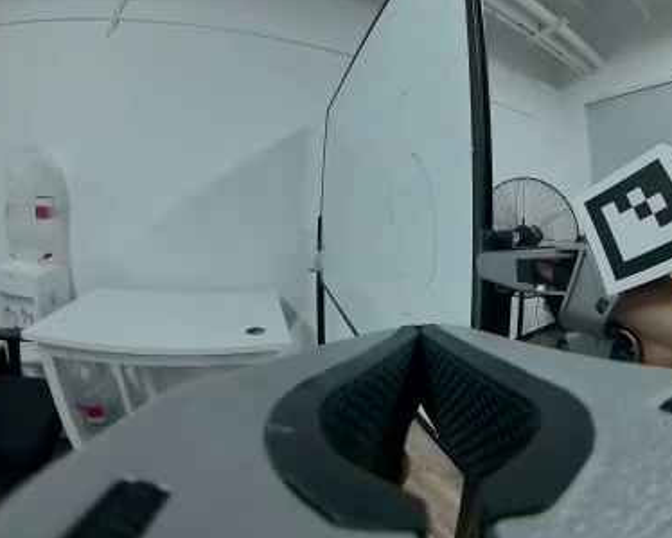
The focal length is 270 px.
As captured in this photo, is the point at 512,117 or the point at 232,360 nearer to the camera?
the point at 232,360

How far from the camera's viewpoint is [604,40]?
1.201m

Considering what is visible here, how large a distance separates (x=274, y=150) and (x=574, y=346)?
151.5 cm

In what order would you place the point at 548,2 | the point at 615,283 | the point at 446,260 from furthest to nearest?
the point at 548,2 → the point at 446,260 → the point at 615,283

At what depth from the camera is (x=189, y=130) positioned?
50.32 inches

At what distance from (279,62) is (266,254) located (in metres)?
1.088

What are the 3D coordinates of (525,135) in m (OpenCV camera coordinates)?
(1.669, -1.140, 1.814)

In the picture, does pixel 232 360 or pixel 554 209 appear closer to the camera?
pixel 232 360

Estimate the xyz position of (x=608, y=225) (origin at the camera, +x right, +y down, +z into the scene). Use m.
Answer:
(0.154, -0.015, 0.106)

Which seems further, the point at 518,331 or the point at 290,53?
the point at 518,331

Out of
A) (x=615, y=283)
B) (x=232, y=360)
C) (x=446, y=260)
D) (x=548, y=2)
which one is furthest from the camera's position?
(x=548, y=2)

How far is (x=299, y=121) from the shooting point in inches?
54.93

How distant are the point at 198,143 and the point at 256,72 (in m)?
0.497

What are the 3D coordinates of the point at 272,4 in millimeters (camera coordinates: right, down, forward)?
(-511, -1534, 1195)

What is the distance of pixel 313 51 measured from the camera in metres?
1.319

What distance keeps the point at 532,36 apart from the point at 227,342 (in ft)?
9.296

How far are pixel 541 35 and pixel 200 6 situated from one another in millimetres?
2534

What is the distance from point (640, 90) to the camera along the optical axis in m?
1.093

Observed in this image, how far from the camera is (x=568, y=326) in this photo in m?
0.143

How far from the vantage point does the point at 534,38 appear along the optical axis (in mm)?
1279

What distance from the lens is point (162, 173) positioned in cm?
129.4

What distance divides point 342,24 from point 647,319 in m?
2.008

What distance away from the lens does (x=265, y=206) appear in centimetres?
144.8
